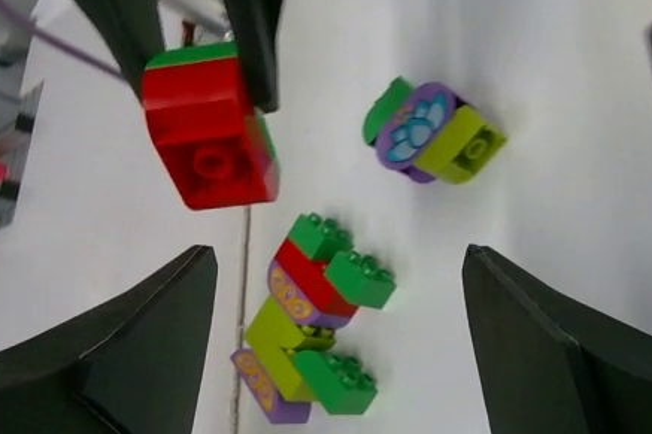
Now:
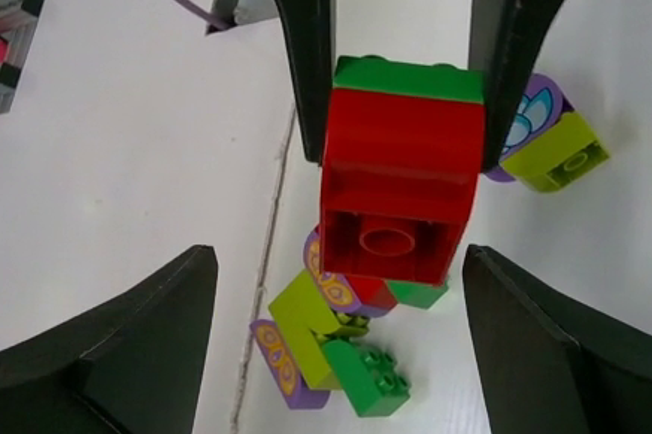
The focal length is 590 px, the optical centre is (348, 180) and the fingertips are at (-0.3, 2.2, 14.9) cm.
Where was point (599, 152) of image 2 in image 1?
[493, 137]
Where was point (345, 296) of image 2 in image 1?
[305, 309]
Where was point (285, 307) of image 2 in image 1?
[258, 333]
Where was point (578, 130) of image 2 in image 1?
[470, 120]
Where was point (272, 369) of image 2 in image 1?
[253, 391]
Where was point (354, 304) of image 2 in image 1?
[313, 314]
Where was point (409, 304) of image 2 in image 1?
[361, 305]
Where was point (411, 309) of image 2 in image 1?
[366, 311]
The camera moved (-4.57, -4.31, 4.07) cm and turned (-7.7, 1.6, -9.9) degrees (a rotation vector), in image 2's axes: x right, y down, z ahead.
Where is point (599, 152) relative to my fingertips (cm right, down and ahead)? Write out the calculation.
Same point in image 1: (493, 137)
Lens distortion: small
Without the rotation = (493, 137) rotated by (7.7, -1.6, 9.9) degrees = (490, 82)
Shift in x = 490 - 599 = -109 px
Pixels from centre = 490 - 348 = 142 px
Depth = (focal length * move right - pixels from centre * move ahead) / shift = (590 * (-4.57) - 142 * 4.07) / (-109) = (-2696.3 - 577.94) / (-109) = -3274.24 / (-109) = 30.0 cm
Right of the camera = (x - centre x) * depth / focal length = (599 - 348) * 30.0 / 590 = 12.8 cm
Down from the camera = (y - centre y) * depth / focal length = (152 - 180) * 30.0 / 590 = -1.4 cm
From the fingertips = (right, down, depth) - fingertips = (12.8, -1.4, 30.0) - (-0.3, 2.2, 14.9) = (13.1, -3.6, 15.1) cm
Between the fingers? no
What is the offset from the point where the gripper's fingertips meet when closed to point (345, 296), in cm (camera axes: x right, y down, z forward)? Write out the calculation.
Same point in image 1: (305, 309)
Lens distortion: small
Without the rotation = (305, 309) rotated by (7.7, -1.6, 9.9) degrees = (275, 218)
Shift in y = 218 - 296 = -78 px
Pixels from centre = 218 - 180 = 38 px
Depth = (focal length * move down - pixels from centre * move ahead) / shift = (590 * (-4.31) - 38 * 4.07) / (-78) = (-2542.9 - 154.66) / (-78) = -2697.56 / (-78) = 34.6 cm
Right of the camera = (x - centre x) * depth / focal length = (345 - 348) * 34.6 / 590 = -0.2 cm
Down from the camera = (y - centre y) * depth / focal length = (296 - 180) * 34.6 / 590 = 6.8 cm
From the fingertips = (right, down, depth) - fingertips = (-0.2, 6.8, 34.6) - (-0.3, 2.2, 14.9) = (0.1, 4.6, 19.7) cm
Between the fingers? no
